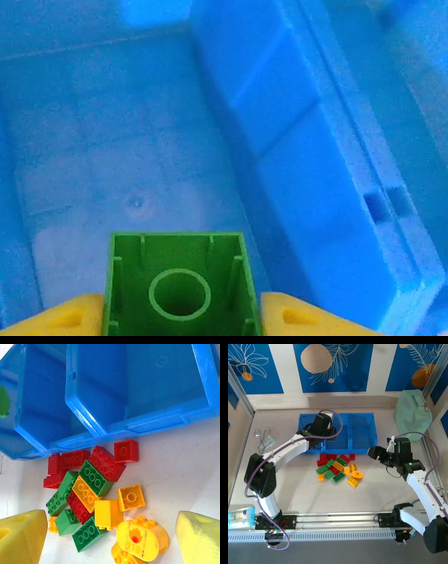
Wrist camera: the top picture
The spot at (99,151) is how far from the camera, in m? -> 0.27 m
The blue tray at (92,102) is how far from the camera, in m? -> 0.28 m
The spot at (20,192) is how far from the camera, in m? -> 0.25 m
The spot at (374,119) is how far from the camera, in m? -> 0.20 m
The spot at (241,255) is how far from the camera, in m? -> 0.10 m
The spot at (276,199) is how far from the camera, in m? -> 0.25 m
